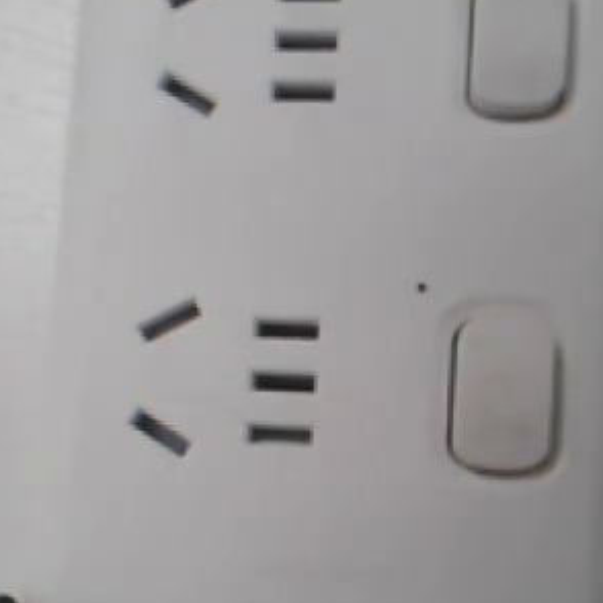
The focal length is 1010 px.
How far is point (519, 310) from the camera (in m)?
0.115
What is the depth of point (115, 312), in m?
0.120
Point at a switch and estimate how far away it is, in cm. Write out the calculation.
Pixel: (517, 27)
Endpoints: (470, 56), (569, 56)
Size in pixels = 569 − 470 = 99 px
Real size ≈ 1.1 cm
Depth = focal length × real size / size in pixels = 1010 × 1.1 / 99 = 11.2 cm
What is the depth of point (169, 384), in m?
0.117
